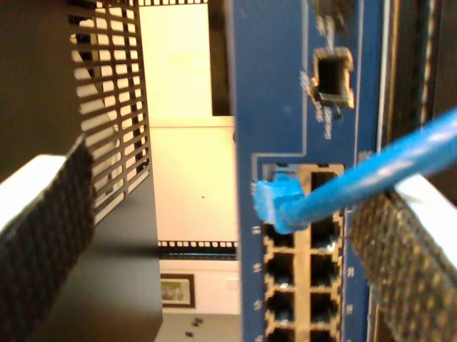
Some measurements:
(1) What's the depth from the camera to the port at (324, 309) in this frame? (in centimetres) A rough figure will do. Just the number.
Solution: 21
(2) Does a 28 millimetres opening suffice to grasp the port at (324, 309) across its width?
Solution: Yes.
